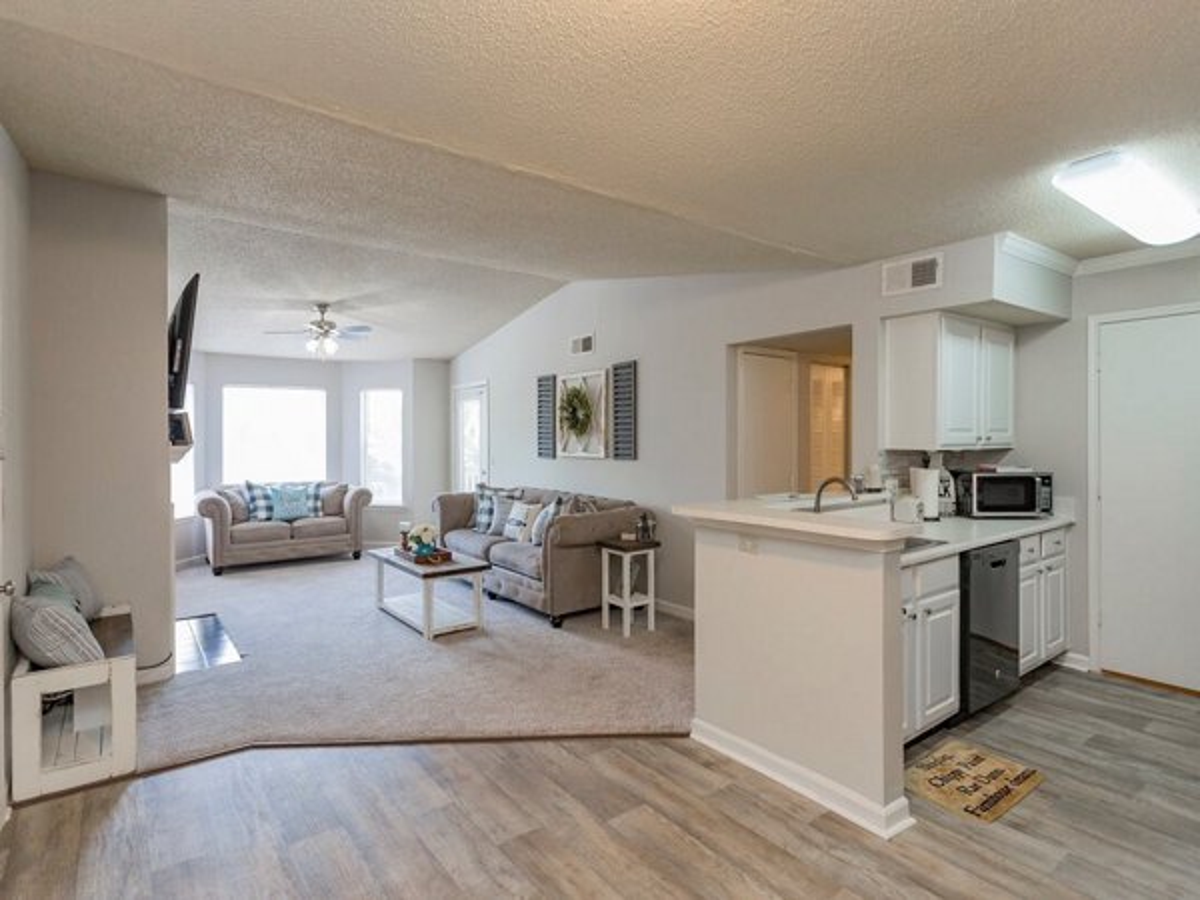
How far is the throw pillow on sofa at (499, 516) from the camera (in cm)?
605.5
